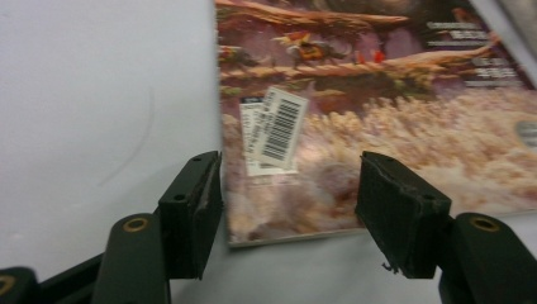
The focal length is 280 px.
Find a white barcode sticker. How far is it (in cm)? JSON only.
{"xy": [280, 117], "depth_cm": 11.0}
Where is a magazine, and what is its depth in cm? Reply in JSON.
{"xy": [386, 77], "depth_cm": 14.3}
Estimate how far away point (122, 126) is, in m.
0.120
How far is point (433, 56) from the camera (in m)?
0.165
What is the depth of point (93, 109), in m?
0.122
